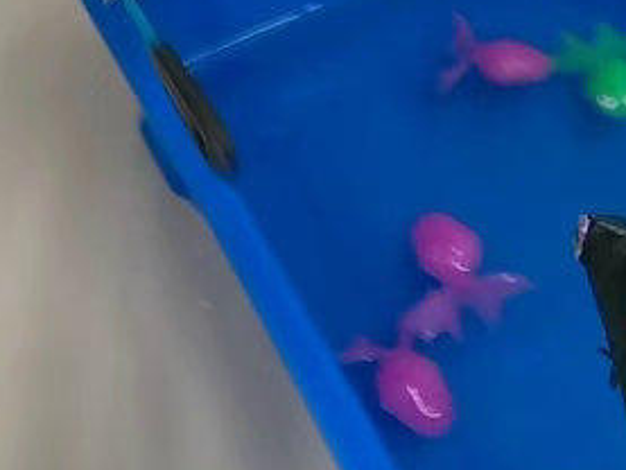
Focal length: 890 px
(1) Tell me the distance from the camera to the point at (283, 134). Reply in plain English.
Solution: The point at (283, 134) appears at a camera distance of 11.9 inches.
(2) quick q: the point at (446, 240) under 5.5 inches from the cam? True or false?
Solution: false
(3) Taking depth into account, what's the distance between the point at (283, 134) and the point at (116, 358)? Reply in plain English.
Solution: The point at (116, 358) lies at a distance from the point at (283, 134) of about 3.7 inches.
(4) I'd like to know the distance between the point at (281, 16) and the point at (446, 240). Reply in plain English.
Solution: The point at (281, 16) and the point at (446, 240) sit about 4.5 inches from each other.
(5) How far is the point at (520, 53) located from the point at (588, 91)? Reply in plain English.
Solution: Measured in 3D, the distance from the point at (520, 53) to the point at (588, 91) is 1.0 inches.
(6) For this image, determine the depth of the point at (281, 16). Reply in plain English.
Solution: The camera sees the point at (281, 16) at a depth of 12.7 inches.
